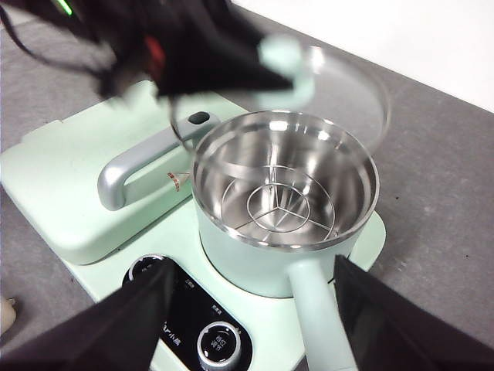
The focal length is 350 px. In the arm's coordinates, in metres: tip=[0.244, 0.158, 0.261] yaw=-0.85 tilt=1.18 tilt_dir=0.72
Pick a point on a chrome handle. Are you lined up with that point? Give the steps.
Chrome handle: pixel (140, 154)
Where the gripper would land if lowered vertically: below the image
Error right in the image ≈ -0.101 m
Error up in the image ≈ 0.176 m
Image right, in the arm's axes = (cos(yaw), sin(yaw)) = (cos(-0.85), sin(-0.85)) = (0.660, -0.751)
Image up, in the arm's axes = (-sin(yaw), cos(yaw)) = (0.751, 0.660)
Move = error right × image right + error up × image up = -0.101 × (0.660, -0.751) + 0.176 × (0.751, 0.660) = (0.066, 0.192) m
New position = tip + move = (0.244, 0.158) + (0.066, 0.192) = (0.310, 0.350) m
Length of the move = √(0.066² + 0.192²) = 0.203 m
Lined up (within 0.02 m)? 0.203 ≥ 0.02, so no
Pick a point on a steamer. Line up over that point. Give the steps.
Steamer: pixel (285, 194)
Where the gripper would land if lowered vertically: below the image
Error right in the image ≈ 0.033 m
Error up in the image ≈ 0.172 m
Image right, in the arm's axes = (cos(yaw), sin(yaw)) = (cos(-0.85), sin(-0.85)) = (0.660, -0.751)
Image up, in the arm's axes = (-sin(yaw), cos(yaw)) = (0.751, 0.660)
Move = error right × image right + error up × image up = 0.033 × (0.660, -0.751) + 0.172 × (0.751, 0.660) = (0.151, 0.089) m
New position = tip + move = (0.244, 0.158) + (0.151, 0.089) = (0.395, 0.247) m
Length of the move = √(0.151² + 0.089²) = 0.175 m
Lined up to begin with (within 0.02 m)? 0.175 ≥ 0.02, so no
